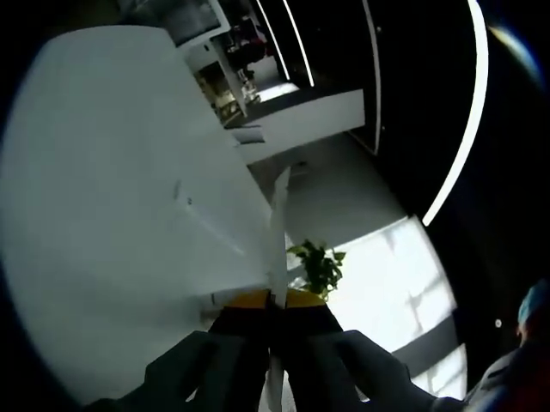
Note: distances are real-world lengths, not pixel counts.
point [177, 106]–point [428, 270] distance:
3.1 m
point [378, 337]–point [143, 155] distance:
2.7 m
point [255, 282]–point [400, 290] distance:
2.4 m
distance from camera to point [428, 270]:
1.8 m
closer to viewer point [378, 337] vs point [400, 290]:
Point [378, 337]
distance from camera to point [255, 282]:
0.5 m
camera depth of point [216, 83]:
3.1 m
